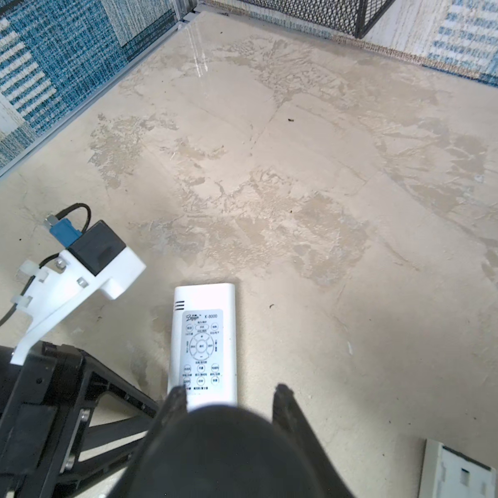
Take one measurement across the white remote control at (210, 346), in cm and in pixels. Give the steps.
Physical size ≈ 5.3 cm
Edge pixels: (171, 347), (235, 346)
Size in pixels = √((235 - 171)² + (347 - 346)²) = 64 px
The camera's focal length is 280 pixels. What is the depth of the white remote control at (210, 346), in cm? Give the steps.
Distance from the camera = focal length · physical size / size in pixels = 280 · 5.3 / 64 = 23.2 cm
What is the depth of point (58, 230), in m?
0.188
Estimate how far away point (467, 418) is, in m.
0.193
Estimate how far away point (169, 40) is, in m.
0.499
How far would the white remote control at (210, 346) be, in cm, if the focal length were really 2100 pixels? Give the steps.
Distance from the camera = focal length · physical size / size in pixels = 2100 · 5.3 / 64 = 173.9 cm
